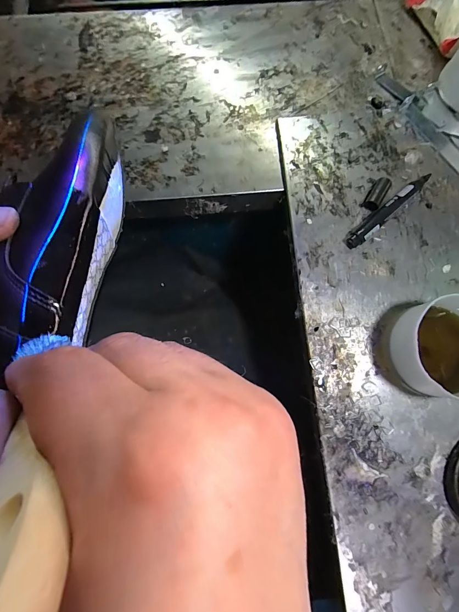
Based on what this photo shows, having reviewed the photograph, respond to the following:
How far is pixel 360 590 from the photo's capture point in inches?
10.87

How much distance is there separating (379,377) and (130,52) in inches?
20.29

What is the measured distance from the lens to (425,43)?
0.413m

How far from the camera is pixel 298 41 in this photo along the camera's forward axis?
0.413 meters

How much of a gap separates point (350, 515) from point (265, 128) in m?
0.437

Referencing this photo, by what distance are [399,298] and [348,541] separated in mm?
244

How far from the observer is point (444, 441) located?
0.301 meters

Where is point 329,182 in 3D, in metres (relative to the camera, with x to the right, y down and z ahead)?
(0.118, -0.146, 0.360)

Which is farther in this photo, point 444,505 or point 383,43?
point 383,43

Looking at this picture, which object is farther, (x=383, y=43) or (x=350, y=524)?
(x=383, y=43)

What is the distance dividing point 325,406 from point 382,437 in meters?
0.062

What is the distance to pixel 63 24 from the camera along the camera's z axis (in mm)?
424

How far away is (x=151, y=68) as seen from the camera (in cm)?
40.3

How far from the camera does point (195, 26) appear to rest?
42.3 centimetres

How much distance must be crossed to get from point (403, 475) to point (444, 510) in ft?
0.153

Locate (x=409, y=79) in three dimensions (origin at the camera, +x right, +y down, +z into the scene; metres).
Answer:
(0.235, -0.295, 0.398)

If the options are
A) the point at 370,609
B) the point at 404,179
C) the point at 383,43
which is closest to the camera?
the point at 370,609

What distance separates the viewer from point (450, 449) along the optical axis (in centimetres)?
29.8

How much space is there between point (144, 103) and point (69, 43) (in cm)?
14.7

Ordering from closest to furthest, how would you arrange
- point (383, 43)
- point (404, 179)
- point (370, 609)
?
point (370, 609) < point (404, 179) < point (383, 43)

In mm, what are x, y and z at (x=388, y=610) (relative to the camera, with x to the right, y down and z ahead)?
(143, 273, 273)

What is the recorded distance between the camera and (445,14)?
1.237ft

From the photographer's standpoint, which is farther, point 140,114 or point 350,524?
point 140,114
